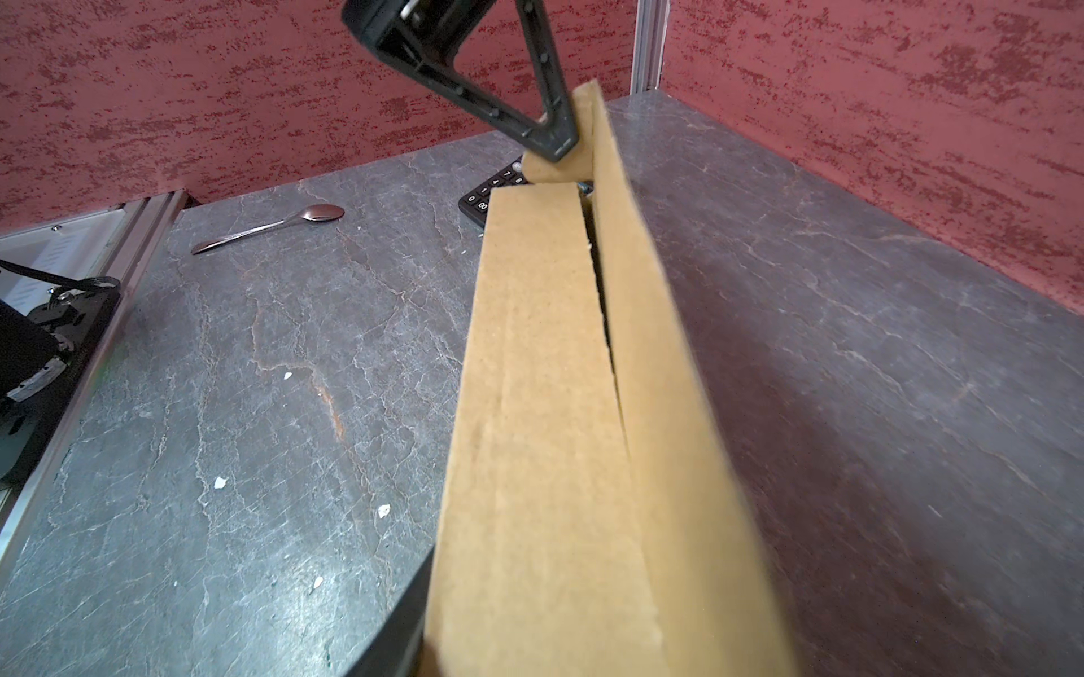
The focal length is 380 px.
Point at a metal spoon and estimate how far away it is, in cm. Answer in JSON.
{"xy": [318, 212], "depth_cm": 44.5}
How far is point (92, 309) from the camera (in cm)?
35.6
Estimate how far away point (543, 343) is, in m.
0.102
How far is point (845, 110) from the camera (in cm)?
40.2
